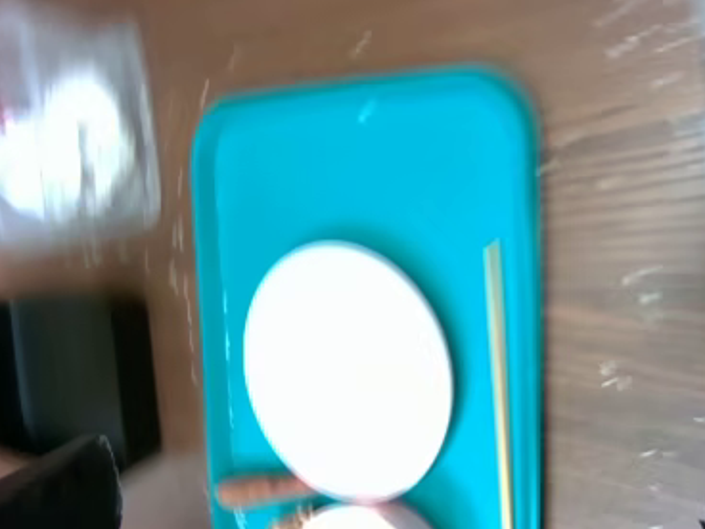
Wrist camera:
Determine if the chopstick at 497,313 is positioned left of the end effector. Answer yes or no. No
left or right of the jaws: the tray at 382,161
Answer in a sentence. Relative to my fingers, the tray at 382,161 is on my left.
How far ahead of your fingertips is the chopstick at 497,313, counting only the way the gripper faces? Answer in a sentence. Counting only the direction the gripper points, the chopstick at 497,313 is ahead of the jaw tips by 27.7cm.
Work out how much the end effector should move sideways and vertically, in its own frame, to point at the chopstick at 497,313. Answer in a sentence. The in-plane displacement from the gripper axis to the chopstick at 497,313 amounts to 5.3cm to the right and 13.8cm down.
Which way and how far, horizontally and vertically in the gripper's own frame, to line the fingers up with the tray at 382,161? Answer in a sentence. To center the tray at 382,161 on the tool axis, the gripper moves 2.4cm to the left and 6.1cm down.
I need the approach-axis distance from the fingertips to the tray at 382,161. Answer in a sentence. Projected onto the approach axis, the distance from the fingertips to the tray at 382,161 comes to 35.6cm.
